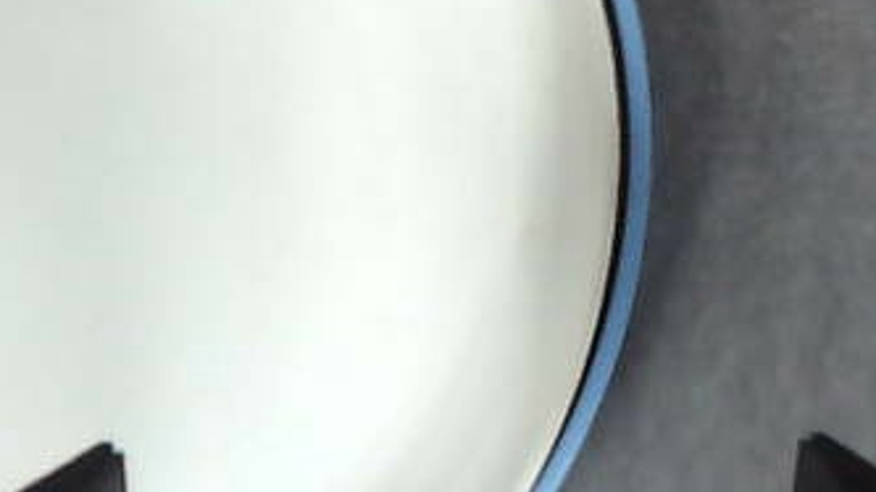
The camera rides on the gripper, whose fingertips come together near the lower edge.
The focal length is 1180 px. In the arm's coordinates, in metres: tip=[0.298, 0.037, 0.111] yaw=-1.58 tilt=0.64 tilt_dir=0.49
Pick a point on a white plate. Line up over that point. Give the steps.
White plate: pixel (109, 59)
Spot straight below the gripper: (624, 455)
Error right in the picture: about -0.095 m
Error up in the picture: about 0.072 m
Picture right, in the arm's axes = (cos(yaw), sin(yaw)) = (cos(-1.58), sin(-1.58)) = (-0.009, -1.000)
Picture up, in the arm's axes = (-sin(yaw), cos(yaw)) = (1.000, -0.009)
Move = error right * picture right + error up * picture up = -0.095 * (-0.009, -1.000) + 0.072 * (1.000, -0.009) = (0.073, 0.094) m
New position = tip + move = (0.298, 0.037) + (0.073, 0.094) = (0.371, 0.131) m
Distance to move = sqrt(0.073^2 + 0.094^2) = 0.119 m
Lined up before the move (within 0.02 m)? 0.119 >= 0.02, so no
